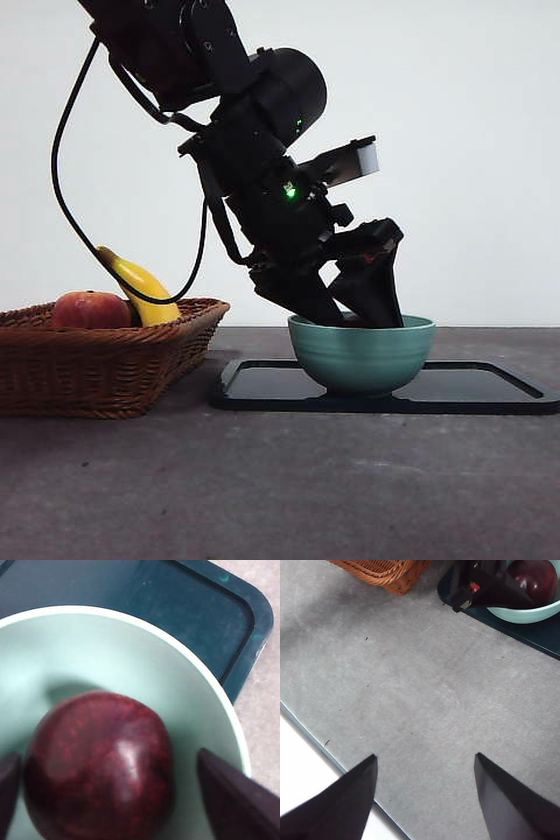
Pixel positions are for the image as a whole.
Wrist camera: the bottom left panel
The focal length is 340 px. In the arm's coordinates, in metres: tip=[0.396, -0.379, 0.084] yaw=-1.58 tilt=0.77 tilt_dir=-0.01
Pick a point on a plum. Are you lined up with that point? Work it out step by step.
Plum: at (98, 778)
Where the gripper would land if it went straight down: (113, 759)
Offset right in the image ≈ -0.005 m
Offset up in the image ≈ -0.008 m
Image right, in the arm's axes = (cos(yaw), sin(yaw)) = (cos(-1.58), sin(-1.58)) = (-0.009, -1.000)
Image up, in the arm's axes = (-sin(yaw), cos(yaw)) = (1.000, -0.009)
Move = offset right * image right + offset up * image up = -0.005 * (-0.009, -1.000) + (-0.008) * (1.000, -0.009) = (-0.008, 0.005) m
Target = tip + move = (0.396, -0.379) + (-0.008, 0.005) = (0.388, -0.374) m
Distance to move = sqrt((-0.008)^2 + 0.005^2) = 0.009 m
Lined up (within 0.02 m)? 0.009 < 0.02, so yes
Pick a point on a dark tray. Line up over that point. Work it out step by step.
Dark tray: at (89, 566)
Where the gripper would land if it went straight down: (113, 759)
Offset right in the image ≈ -0.013 m
Offset up in the image ≈ 0.126 m
Image right, in the arm's axes = (cos(yaw), sin(yaw)) = (cos(-1.58), sin(-1.58)) = (-0.009, -1.000)
Image up, in the arm's axes = (-sin(yaw), cos(yaw)) = (1.000, -0.009)
Move = offset right * image right + offset up * image up = -0.013 * (-0.009, -1.000) + 0.126 * (1.000, -0.009) = (0.126, 0.012) m
Target = tip + move = (0.396, -0.379) + (0.126, 0.012) = (0.522, -0.367) m
Distance to move = sqrt(0.126^2 + 0.012^2) = 0.127 m
Lined up before the move (within 0.02 m)? 0.127 >= 0.02, so no
